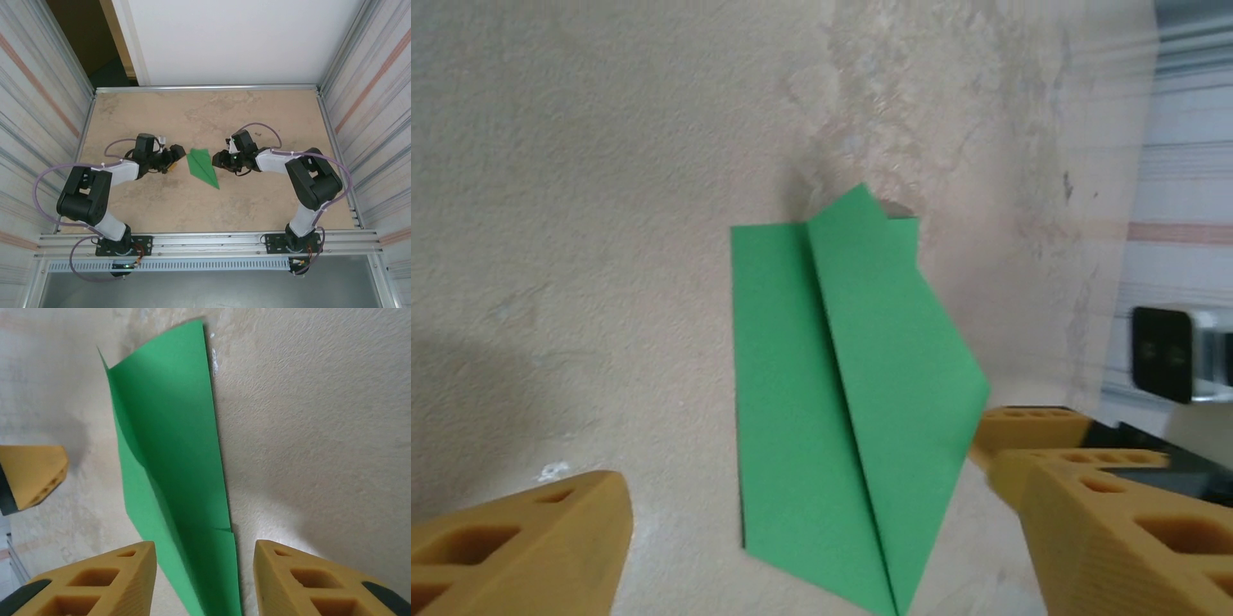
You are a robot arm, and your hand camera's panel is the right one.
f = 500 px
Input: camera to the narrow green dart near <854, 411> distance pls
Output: 0.177 m.
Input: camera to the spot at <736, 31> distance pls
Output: 0.126 m.
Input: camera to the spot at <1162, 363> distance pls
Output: 0.221 m.
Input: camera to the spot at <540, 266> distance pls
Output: 0.097 m.
